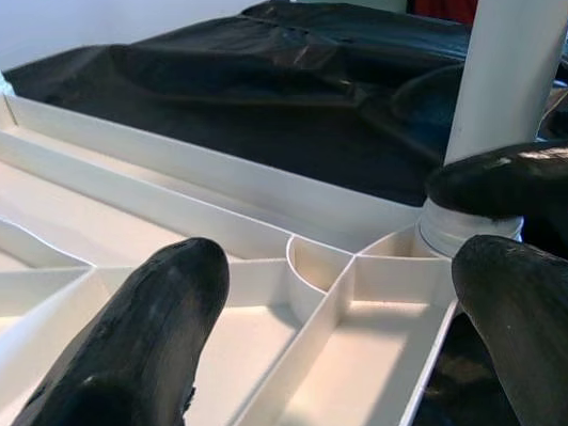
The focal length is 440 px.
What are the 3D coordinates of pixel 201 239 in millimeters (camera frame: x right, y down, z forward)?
(-18, 6, 96)

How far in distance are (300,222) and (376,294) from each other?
0.083 meters

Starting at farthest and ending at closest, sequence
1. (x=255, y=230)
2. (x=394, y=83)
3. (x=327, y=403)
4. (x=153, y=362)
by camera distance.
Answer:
(x=394, y=83) → (x=255, y=230) → (x=327, y=403) → (x=153, y=362)

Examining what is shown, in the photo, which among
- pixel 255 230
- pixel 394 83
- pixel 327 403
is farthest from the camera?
pixel 394 83

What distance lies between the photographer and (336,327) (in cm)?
19.2

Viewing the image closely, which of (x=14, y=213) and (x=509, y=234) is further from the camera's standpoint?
(x=14, y=213)

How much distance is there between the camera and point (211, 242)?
0.321 ft

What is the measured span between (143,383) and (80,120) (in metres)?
0.322

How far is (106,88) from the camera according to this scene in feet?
1.553

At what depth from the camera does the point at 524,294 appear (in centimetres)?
7.3

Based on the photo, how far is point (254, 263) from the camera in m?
0.203

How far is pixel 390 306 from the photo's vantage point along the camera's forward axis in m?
0.200

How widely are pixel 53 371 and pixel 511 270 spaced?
0.249ft

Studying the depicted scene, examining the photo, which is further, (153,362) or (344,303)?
(344,303)

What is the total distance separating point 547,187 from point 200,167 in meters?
0.210

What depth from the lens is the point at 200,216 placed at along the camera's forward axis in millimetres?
249

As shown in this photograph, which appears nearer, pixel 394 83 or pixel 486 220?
pixel 486 220

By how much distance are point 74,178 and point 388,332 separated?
23.1 centimetres

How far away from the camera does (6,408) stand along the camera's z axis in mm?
179

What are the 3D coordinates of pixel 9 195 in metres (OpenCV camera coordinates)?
(-0.186, -0.012, 0.303)

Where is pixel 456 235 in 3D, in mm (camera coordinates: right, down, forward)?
(78, 10, 191)

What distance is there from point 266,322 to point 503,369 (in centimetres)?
13.0

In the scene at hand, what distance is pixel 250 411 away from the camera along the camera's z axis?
14.5 centimetres
